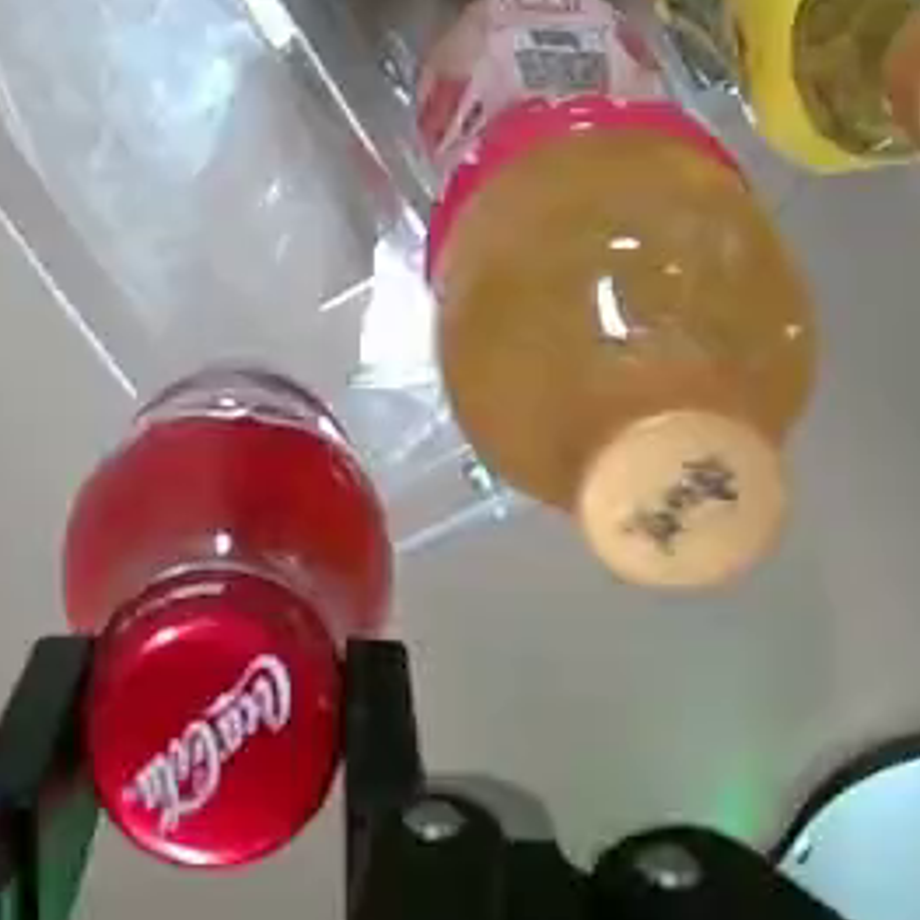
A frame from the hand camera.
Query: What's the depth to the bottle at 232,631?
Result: Roughly 13.8 centimeters.
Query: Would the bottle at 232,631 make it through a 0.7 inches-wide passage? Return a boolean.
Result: False
